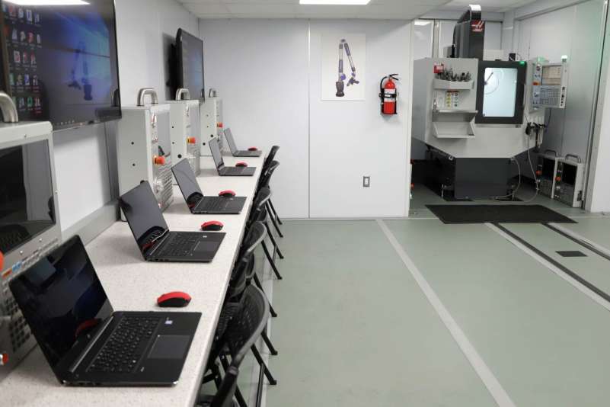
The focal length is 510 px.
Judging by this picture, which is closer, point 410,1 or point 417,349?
point 417,349

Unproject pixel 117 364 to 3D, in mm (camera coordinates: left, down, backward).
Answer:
(516, 444, -1401)

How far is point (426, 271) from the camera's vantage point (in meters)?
4.23

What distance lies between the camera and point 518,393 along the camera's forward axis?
2588 mm

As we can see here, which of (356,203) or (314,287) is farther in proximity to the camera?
(356,203)

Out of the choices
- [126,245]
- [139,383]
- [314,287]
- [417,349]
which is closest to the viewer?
[139,383]

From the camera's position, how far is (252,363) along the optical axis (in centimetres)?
285

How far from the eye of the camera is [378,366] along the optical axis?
2828mm

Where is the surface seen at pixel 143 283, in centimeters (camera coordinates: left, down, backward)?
(63, 31, -200)

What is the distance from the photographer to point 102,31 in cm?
257

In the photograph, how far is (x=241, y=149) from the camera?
5910 millimetres

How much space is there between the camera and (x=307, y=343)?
3.07m

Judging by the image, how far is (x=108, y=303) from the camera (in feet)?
5.51

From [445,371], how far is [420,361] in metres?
0.15

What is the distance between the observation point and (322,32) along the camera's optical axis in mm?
5574

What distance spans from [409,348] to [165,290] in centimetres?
166

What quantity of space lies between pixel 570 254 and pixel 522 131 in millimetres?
2381

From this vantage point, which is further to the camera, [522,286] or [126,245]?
[522,286]

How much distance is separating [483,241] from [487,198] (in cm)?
206

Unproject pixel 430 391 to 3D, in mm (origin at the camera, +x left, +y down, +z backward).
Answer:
(-642, 960, -2600)

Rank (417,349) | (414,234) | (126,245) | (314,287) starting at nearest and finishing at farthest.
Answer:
1. (126,245)
2. (417,349)
3. (314,287)
4. (414,234)

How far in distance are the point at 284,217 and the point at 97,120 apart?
360cm

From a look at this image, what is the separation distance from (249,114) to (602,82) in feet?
13.6
